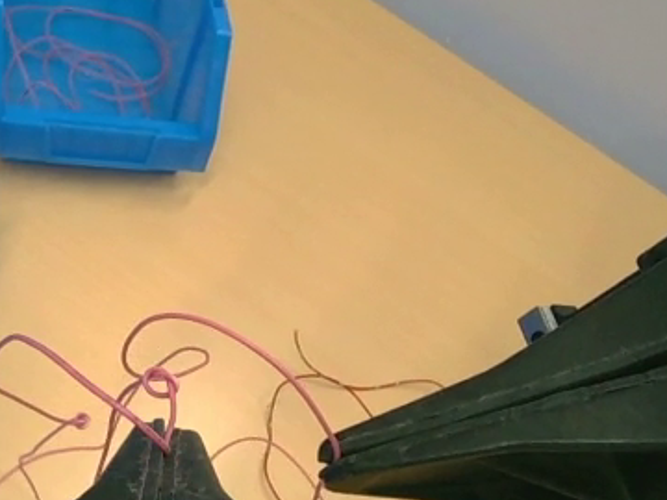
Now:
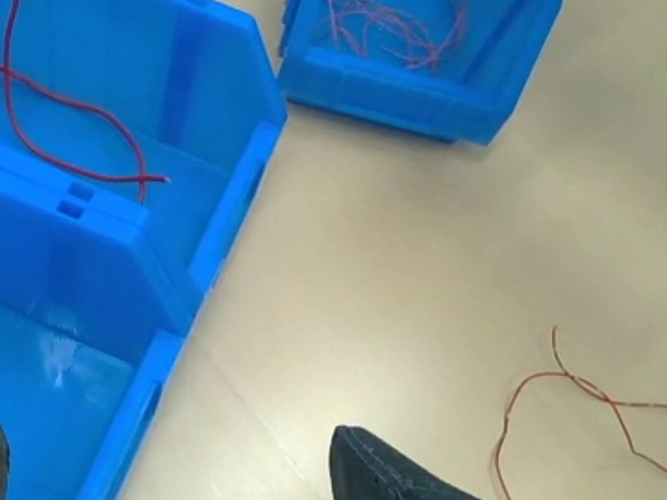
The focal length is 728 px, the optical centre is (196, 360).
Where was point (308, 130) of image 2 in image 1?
[30, 185]
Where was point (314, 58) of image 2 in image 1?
[12, 118]
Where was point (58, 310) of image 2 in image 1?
out of view
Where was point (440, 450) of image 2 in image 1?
hidden
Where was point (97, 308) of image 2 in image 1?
out of view
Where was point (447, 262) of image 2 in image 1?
[187, 289]
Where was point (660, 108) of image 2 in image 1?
[357, 108]
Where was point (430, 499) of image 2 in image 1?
on the gripper
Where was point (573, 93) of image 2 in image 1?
[279, 106]
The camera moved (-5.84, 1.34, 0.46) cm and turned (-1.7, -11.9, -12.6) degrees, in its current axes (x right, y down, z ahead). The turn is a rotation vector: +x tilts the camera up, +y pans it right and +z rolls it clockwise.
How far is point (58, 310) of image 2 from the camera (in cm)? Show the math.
Match in image 1: out of view, so can't triangulate
Depth by eye ≈ 38.4 cm
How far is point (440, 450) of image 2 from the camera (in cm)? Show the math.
Match in image 1: hidden, so can't triangulate
Depth by eye ≈ 41.8 cm
